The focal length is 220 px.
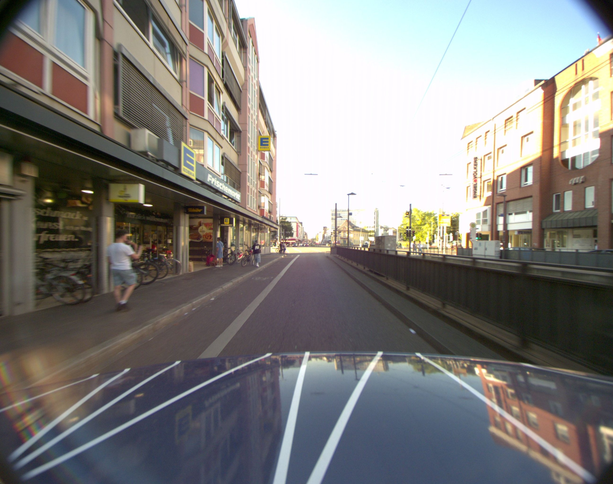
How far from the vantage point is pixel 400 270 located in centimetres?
568

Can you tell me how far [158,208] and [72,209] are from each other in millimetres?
2617

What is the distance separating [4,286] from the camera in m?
3.81

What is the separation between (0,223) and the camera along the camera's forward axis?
3.77 m

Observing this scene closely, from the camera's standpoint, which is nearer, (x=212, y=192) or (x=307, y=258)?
(x=212, y=192)

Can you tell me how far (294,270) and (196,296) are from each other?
6.77 metres

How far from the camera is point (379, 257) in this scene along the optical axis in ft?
24.1

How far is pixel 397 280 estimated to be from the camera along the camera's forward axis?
5.84 m

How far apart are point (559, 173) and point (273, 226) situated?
92.8 feet

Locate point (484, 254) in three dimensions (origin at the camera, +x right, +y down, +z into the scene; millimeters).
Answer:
(12874, 755, 15681)

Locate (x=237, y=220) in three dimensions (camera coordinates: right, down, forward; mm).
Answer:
(-5074, -1758, 15621)

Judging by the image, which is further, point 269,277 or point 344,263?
point 344,263

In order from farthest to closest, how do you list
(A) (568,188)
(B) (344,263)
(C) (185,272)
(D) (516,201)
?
1. (D) (516,201)
2. (A) (568,188)
3. (B) (344,263)
4. (C) (185,272)

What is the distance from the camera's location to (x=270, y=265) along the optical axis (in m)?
15.6

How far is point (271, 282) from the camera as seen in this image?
29.4 feet

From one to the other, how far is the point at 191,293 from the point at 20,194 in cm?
416

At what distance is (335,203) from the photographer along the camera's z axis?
90.0 ft

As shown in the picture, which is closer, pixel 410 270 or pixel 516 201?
pixel 410 270

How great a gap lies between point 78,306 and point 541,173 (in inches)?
1297

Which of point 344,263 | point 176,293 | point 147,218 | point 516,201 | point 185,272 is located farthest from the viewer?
point 516,201

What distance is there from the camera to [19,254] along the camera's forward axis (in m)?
3.96

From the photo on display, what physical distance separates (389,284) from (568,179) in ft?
83.9

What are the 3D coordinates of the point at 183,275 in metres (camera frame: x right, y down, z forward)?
(-5.32, 1.34, 9.25)
